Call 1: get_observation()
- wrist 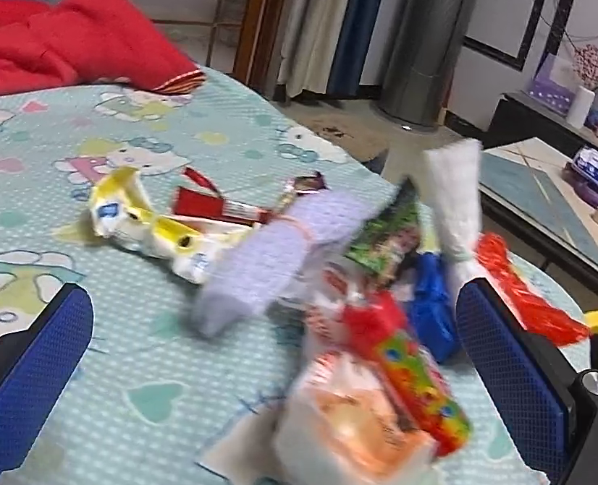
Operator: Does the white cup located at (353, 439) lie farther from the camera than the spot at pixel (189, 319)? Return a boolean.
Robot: False
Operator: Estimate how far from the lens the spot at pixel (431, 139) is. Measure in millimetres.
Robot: 2365
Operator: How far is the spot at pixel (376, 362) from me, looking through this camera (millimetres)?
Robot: 204
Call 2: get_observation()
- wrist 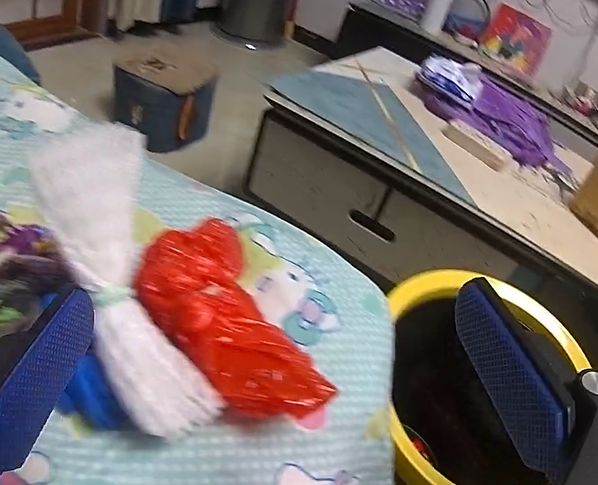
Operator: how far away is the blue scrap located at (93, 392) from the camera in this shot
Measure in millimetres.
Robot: 175
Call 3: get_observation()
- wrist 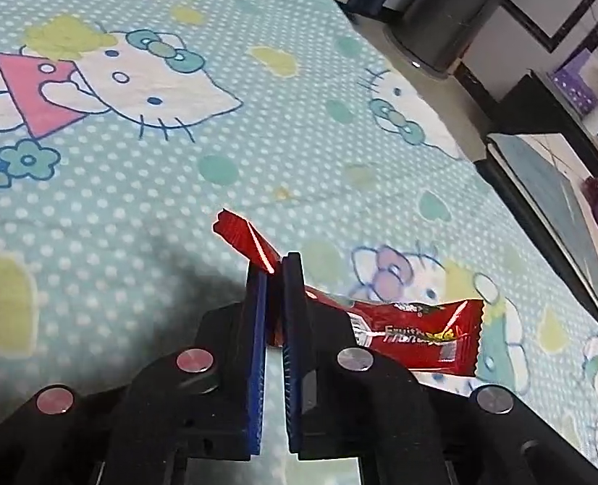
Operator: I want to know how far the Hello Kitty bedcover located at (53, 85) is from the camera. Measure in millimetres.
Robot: 148
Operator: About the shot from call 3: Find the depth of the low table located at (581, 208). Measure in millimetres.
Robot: 919
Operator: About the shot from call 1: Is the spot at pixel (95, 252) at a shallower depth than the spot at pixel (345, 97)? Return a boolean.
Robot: True
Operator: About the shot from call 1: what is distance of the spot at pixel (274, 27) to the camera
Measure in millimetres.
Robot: 2058
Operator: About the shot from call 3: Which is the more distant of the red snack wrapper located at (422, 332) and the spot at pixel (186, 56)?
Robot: spot at pixel (186, 56)
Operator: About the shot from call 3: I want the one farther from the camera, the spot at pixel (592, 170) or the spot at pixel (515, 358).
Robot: spot at pixel (592, 170)
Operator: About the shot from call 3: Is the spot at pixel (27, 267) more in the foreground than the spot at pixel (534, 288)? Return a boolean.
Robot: True
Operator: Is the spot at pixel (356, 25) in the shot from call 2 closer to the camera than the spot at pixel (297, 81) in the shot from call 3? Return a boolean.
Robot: False
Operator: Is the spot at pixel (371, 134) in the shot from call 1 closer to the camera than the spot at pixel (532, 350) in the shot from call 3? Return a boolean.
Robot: False
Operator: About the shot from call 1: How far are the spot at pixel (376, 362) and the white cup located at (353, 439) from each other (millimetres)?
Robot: 50
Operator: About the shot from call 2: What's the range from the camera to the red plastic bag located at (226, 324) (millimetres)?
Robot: 216
